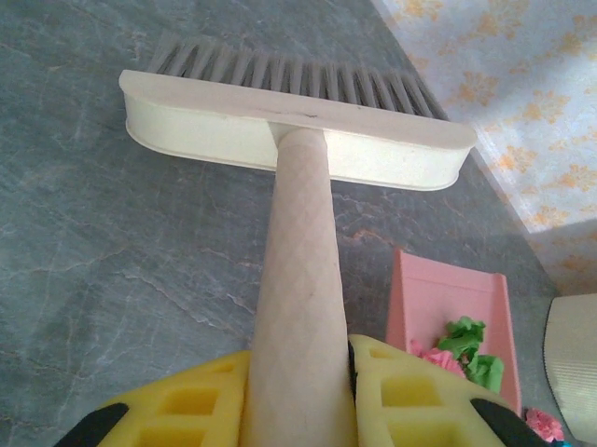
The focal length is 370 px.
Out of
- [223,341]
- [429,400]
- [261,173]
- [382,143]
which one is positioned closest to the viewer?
[429,400]

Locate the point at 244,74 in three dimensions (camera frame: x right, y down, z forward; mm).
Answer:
(-23, -70, 171)

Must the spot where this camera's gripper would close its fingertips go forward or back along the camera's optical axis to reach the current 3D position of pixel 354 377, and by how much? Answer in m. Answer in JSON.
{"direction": "back", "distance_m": 0.020}

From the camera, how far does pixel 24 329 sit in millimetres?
165

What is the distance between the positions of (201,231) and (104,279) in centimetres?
6.3

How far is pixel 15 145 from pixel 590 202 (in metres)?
0.73

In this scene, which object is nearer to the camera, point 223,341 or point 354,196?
point 223,341

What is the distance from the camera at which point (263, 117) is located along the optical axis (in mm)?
142

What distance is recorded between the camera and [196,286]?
0.22 meters

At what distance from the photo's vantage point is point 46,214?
0.586 feet

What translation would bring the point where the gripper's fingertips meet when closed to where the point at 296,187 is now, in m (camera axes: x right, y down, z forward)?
(-0.001, -0.046, 0.023)

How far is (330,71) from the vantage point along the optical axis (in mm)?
182

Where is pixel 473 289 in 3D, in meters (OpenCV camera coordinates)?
(0.144, 0.052, 0.292)

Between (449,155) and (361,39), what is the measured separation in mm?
307

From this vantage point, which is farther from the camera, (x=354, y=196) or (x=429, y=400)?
(x=354, y=196)

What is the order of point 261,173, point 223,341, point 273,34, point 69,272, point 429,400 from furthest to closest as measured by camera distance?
point 273,34
point 261,173
point 223,341
point 69,272
point 429,400

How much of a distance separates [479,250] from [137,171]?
0.46 meters

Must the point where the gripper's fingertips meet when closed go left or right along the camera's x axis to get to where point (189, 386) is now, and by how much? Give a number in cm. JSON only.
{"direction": "left", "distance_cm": 2.2}

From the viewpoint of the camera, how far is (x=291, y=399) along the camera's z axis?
0.07 meters

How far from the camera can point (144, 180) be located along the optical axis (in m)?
0.21

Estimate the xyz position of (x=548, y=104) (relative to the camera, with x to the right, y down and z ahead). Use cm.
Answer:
(34.3, -16.1, 48.9)

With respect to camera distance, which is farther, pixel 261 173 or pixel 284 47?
pixel 284 47

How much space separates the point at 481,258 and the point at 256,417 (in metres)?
0.51

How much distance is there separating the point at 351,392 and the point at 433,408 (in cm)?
1.7

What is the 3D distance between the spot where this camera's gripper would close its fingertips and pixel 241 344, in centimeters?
15.2

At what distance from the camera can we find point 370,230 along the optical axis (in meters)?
0.35

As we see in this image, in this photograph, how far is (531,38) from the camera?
1.435 ft
